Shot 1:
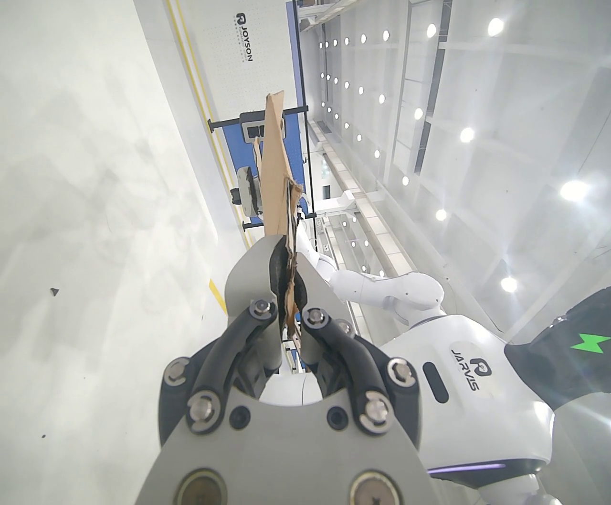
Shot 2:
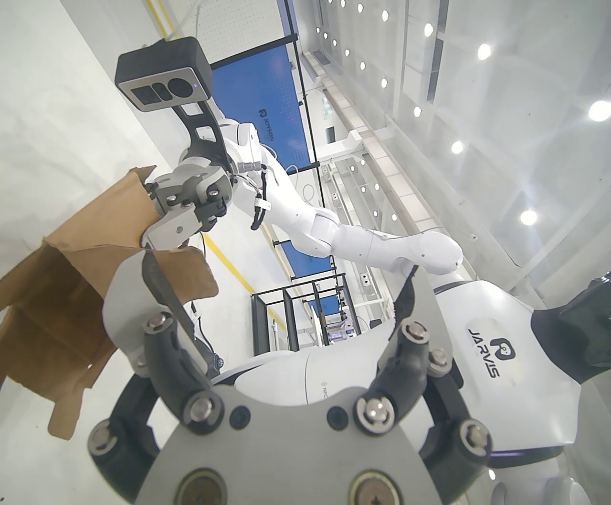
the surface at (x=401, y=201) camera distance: 5.340 m
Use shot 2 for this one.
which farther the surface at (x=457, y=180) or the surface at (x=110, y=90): the surface at (x=457, y=180)
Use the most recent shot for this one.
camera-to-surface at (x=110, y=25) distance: 1.263 m
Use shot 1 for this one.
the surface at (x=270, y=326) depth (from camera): 0.088 m
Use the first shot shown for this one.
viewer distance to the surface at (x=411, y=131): 4.988 m
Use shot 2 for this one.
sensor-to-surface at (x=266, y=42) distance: 2.189 m
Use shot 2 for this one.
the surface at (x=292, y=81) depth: 2.503 m
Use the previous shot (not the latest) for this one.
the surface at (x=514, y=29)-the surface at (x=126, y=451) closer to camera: the surface at (x=126, y=451)
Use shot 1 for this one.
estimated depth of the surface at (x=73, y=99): 0.234 m
